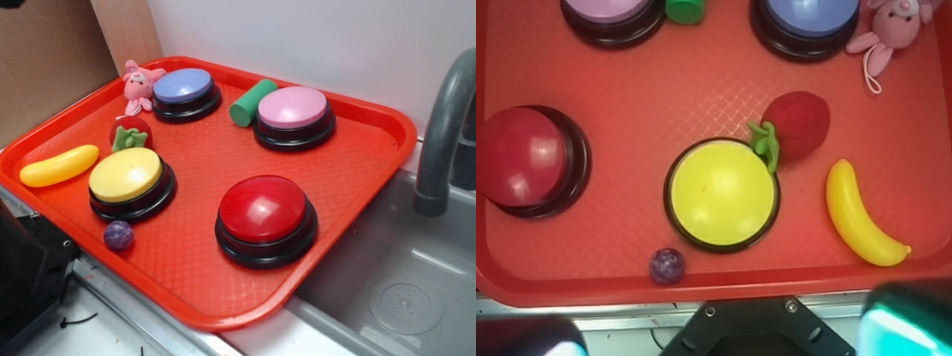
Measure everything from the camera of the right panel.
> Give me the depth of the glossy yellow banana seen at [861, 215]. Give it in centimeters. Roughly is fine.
Maybe 26 centimeters.
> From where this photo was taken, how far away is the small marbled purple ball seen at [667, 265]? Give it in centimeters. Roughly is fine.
Looks like 26 centimeters.
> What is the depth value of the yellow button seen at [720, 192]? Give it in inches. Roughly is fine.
Somewhere near 10 inches.
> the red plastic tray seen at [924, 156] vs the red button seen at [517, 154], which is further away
The red plastic tray, I'd say.
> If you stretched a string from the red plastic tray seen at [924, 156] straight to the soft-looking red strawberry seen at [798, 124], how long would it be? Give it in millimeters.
Best guess: 124 millimeters.
